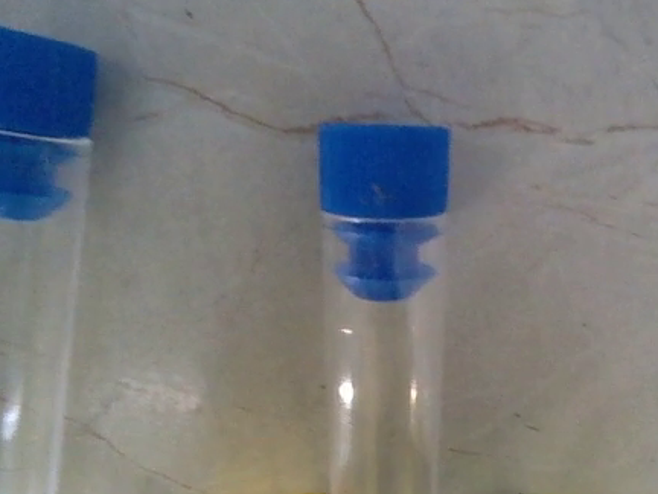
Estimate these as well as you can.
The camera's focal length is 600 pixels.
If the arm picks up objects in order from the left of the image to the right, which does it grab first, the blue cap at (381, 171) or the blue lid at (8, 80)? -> the blue lid
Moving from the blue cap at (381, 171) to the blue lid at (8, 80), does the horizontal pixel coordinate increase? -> no
